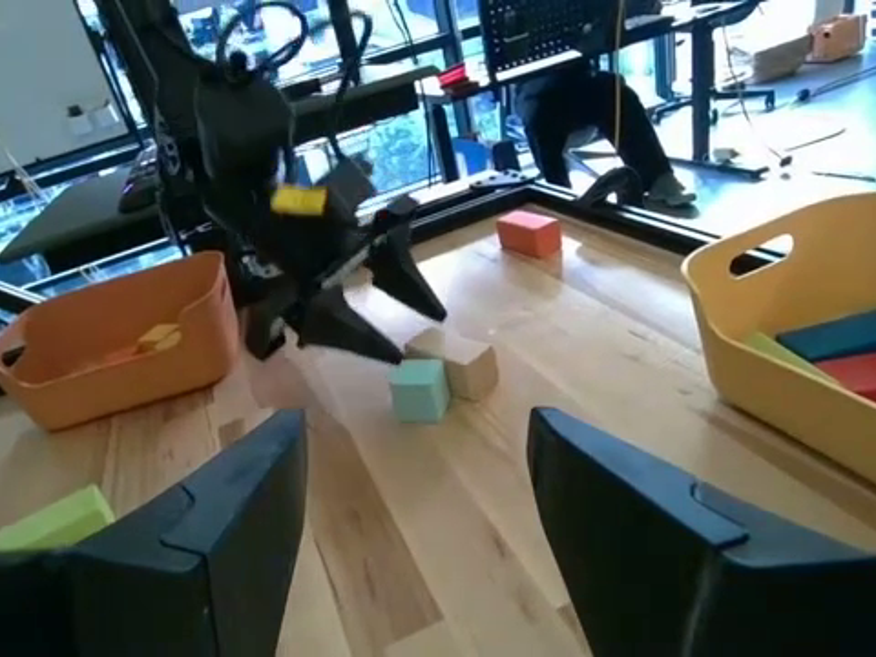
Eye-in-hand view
If the photo is rotated 90 degrees clockwise, which ends up farther left: the blue block seen at <420, 393> or the light green bar block seen at <79, 513>?
the light green bar block
In a horizontally flipped print of this photo, which half, left or right, should you tell a friend to check for the light green bar block seen at <79, 513>?
right
If a sideways scanning beam hits the blue block seen at <420, 393> after the light green bar block seen at <79, 513>, is it travelling toward the right or left?
right
